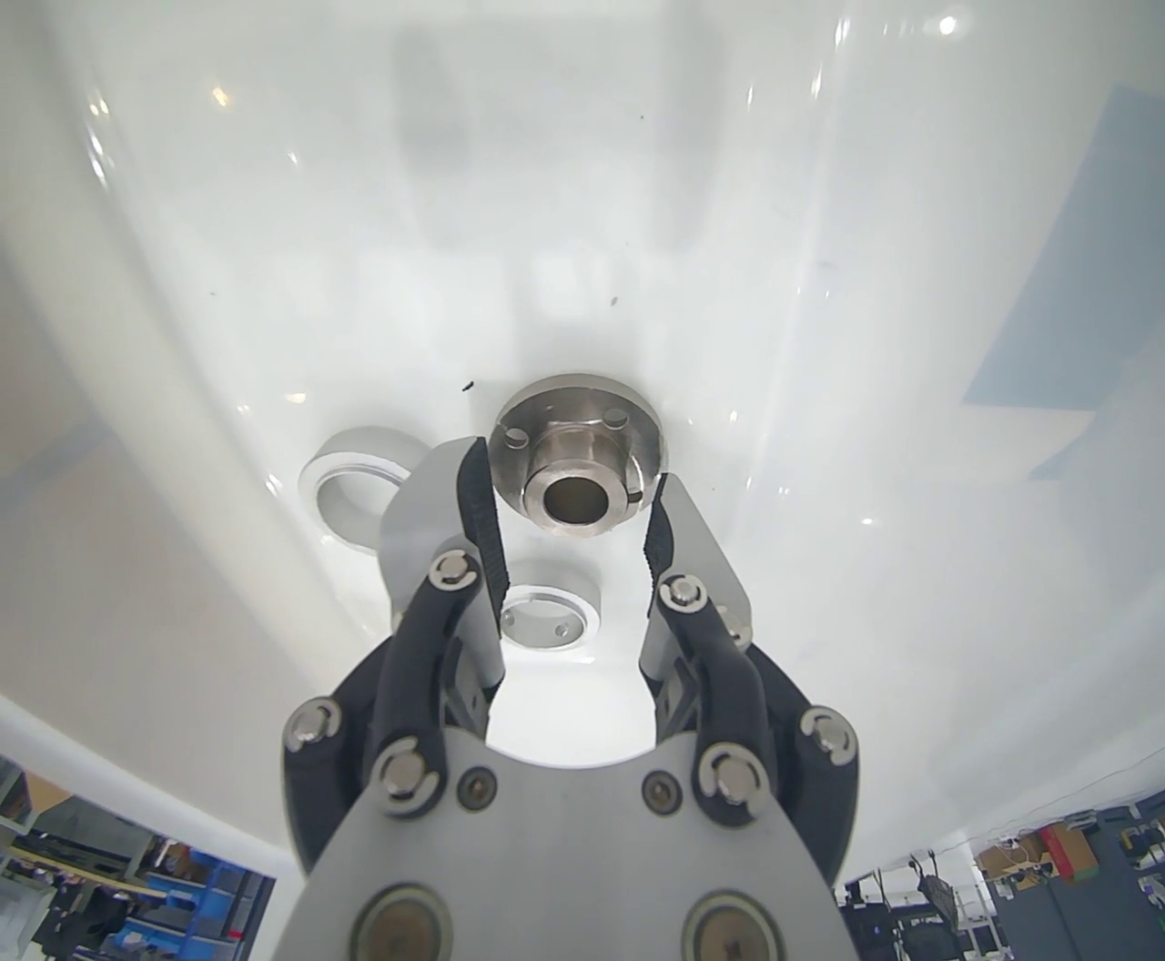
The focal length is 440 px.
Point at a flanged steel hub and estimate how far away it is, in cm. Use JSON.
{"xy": [584, 444], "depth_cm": 11.9}
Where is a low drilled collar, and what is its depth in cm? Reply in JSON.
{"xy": [546, 612], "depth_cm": 18.8}
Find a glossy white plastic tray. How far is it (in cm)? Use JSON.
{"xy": [637, 180], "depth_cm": 9.6}
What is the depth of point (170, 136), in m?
0.092
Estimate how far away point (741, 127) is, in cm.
8.8
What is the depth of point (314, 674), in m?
0.255
